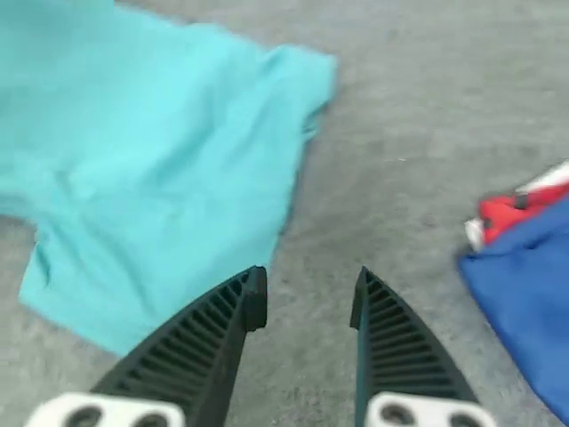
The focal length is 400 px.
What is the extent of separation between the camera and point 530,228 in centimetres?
25.7

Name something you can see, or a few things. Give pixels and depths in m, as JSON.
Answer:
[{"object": "teal shirt", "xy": [152, 169], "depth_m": 0.247}, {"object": "blue shirt", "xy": [524, 284], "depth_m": 0.245}]

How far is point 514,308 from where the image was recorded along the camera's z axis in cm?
24.3

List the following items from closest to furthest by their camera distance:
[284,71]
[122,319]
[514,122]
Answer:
[122,319]
[284,71]
[514,122]

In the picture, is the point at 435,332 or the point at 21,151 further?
the point at 435,332

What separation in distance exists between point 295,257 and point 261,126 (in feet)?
0.289

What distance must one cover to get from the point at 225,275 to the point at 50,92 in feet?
0.502

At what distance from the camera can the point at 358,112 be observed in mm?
283

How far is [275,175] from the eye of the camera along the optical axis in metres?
0.261

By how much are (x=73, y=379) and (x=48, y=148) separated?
13.2 centimetres

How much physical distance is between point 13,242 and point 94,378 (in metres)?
0.088

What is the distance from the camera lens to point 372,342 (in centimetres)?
9.7

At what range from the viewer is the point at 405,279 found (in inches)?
10.57

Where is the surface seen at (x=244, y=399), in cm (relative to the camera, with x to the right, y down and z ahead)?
(-2.8, 10.8, 23.4)

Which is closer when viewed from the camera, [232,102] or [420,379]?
[420,379]

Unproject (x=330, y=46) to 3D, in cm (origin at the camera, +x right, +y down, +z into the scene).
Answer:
(2.6, -11.9, 28.7)

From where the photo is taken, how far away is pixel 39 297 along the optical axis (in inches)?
8.77

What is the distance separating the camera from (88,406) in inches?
2.80
